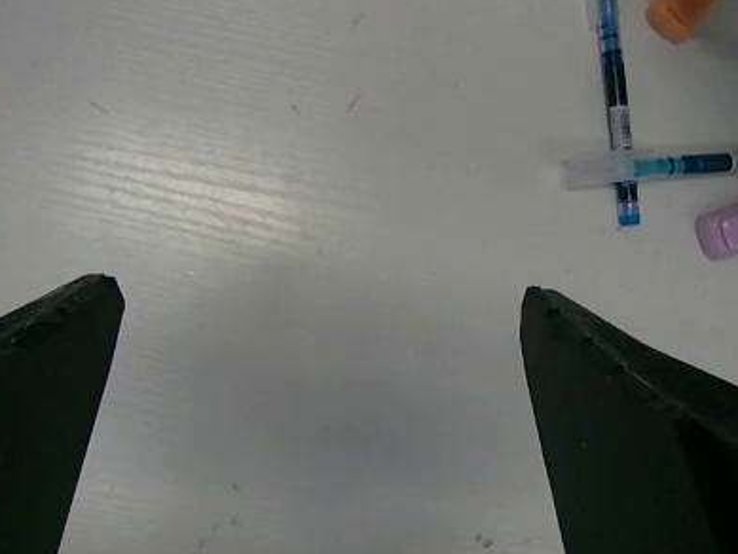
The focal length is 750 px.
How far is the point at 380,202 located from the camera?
346 millimetres

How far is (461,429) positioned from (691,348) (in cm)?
12.0

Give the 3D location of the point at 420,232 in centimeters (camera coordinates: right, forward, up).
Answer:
(2.4, 34.9, 2.1)

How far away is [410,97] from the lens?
13.65 inches

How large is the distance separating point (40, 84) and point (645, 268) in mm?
296

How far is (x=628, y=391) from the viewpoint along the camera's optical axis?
95 mm

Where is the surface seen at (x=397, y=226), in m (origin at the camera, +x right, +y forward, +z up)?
(0.013, 0.348, 0.024)

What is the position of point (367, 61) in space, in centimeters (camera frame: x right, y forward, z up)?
(-0.1, 34.4, 10.1)

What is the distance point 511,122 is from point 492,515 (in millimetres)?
184

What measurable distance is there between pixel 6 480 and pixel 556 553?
309mm

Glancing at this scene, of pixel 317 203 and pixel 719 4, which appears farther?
pixel 719 4

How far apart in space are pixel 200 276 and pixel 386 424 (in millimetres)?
109

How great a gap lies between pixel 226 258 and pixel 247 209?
0.080 ft

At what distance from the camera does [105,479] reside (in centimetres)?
33.3

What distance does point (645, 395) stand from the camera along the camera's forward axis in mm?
92

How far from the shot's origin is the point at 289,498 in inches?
13.56

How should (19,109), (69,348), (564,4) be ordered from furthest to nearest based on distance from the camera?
(564,4) > (19,109) > (69,348)

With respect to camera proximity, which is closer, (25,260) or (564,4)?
(25,260)

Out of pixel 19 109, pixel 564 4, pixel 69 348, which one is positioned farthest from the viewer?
pixel 564 4

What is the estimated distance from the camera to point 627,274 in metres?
0.363

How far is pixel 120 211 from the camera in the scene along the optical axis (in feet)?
1.085

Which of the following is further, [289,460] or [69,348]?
[289,460]

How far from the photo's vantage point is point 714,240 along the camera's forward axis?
36.1 centimetres
